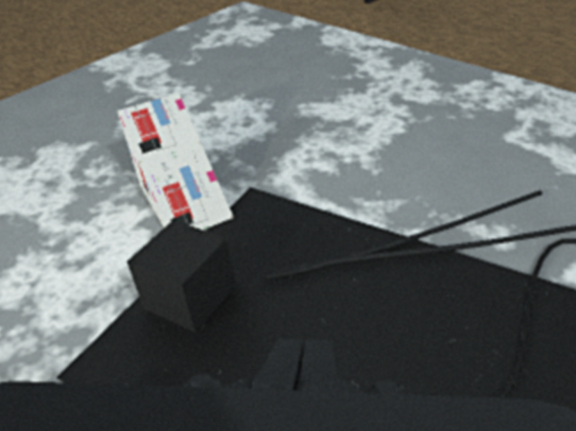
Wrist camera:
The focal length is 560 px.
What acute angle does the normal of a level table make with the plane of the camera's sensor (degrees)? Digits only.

40

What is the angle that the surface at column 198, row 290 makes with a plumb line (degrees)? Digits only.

0

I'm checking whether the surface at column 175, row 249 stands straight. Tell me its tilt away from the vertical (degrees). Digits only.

90

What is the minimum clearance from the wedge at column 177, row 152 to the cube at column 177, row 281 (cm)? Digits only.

3.3

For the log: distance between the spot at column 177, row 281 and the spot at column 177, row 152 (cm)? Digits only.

15.9

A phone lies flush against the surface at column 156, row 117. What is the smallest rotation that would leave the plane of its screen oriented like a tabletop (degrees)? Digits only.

41

